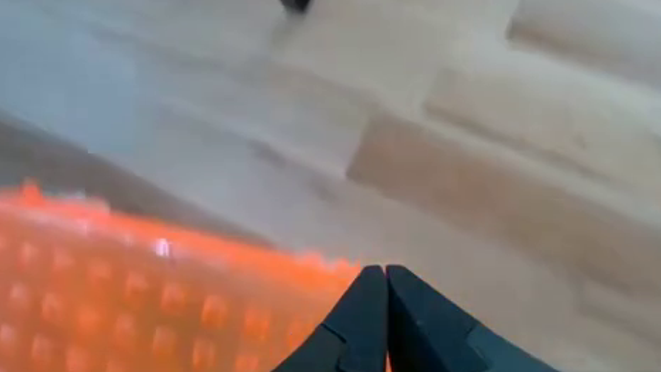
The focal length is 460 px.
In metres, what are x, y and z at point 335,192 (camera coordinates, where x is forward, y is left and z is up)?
(0.222, -0.003, -0.003)

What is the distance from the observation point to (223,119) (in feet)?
0.79

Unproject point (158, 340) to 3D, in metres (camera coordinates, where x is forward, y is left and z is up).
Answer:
(0.180, 0.068, -0.060)

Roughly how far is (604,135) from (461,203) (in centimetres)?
7.1

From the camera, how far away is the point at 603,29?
0.21 metres

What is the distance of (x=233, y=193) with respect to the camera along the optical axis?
0.763 feet

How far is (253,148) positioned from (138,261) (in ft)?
0.26

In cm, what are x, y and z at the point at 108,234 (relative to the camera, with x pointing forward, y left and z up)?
(19.1, 9.1, -2.0)

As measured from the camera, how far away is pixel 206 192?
0.24 metres

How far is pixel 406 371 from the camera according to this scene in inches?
3.27

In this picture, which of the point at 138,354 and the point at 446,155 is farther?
the point at 446,155

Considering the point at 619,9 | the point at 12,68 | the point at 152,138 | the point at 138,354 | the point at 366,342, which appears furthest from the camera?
the point at 12,68

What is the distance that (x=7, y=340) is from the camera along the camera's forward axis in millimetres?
191

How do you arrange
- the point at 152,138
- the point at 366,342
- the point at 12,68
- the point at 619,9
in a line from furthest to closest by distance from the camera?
the point at 12,68, the point at 152,138, the point at 619,9, the point at 366,342

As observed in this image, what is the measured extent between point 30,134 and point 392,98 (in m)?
0.20

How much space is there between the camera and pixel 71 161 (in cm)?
25.4

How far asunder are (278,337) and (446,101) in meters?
0.13

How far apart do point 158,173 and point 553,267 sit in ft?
0.65

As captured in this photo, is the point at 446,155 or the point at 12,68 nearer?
the point at 446,155

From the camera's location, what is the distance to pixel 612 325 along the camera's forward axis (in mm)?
189

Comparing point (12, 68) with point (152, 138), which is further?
point (12, 68)

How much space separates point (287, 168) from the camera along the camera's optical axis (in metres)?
0.23

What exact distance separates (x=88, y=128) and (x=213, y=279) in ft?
0.43
